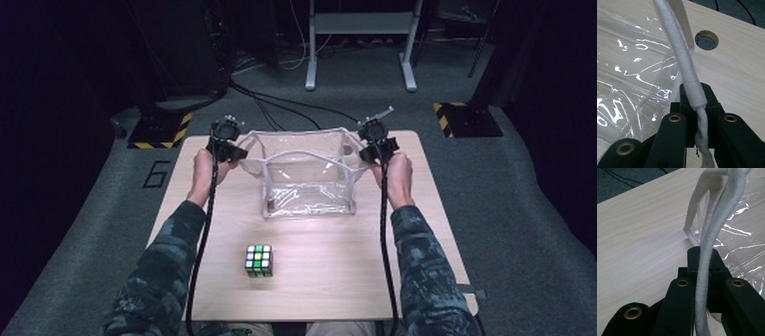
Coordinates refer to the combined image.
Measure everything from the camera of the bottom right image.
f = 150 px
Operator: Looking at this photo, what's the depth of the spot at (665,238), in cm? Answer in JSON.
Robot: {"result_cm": 27.4}
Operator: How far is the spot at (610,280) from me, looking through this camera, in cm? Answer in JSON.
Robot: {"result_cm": 25.7}
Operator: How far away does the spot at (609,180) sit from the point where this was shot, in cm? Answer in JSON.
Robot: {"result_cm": 116.6}
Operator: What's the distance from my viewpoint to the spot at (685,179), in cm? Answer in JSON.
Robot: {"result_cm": 31.5}
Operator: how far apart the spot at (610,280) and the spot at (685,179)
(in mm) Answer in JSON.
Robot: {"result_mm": 243}
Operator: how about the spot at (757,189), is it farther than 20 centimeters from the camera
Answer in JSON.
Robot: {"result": true}
